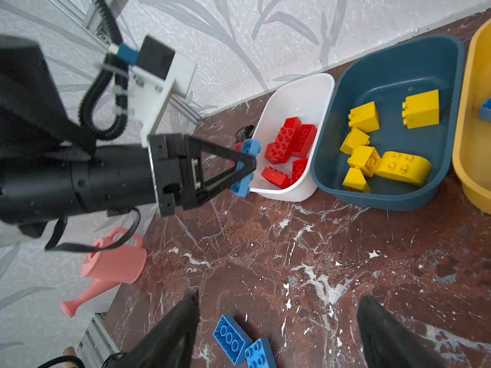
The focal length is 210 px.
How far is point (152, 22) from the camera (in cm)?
57.7
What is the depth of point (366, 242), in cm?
28.7
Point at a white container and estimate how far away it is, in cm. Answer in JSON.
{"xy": [302, 98], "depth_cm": 46.6}
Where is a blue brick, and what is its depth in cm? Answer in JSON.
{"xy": [228, 331], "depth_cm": 32.8}
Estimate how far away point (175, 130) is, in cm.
85.3
